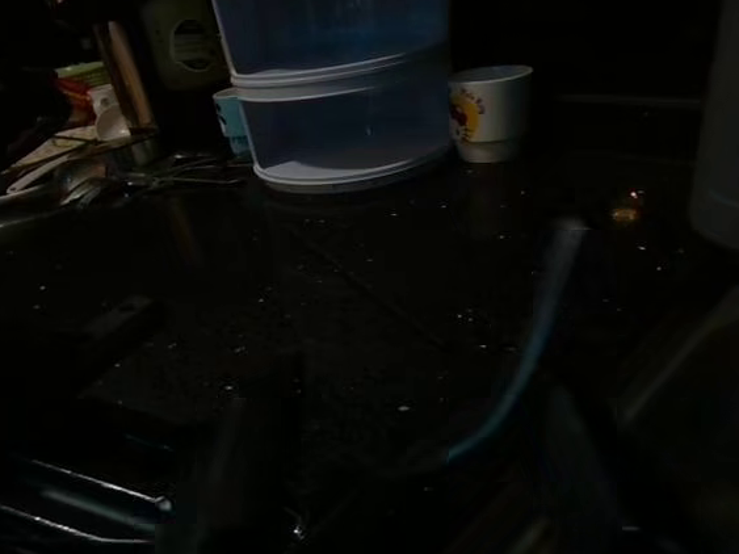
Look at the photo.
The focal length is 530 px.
The camera's distance to the spot at <618, 307> comes out to 29.9 cm.
The front-to-back separation from the spot at <716, 166> back to the spot at <356, 239> is 10.2 cm.
The estimated distance from the spot at <137, 138> to the spot at <91, 74> is 36.2 cm.
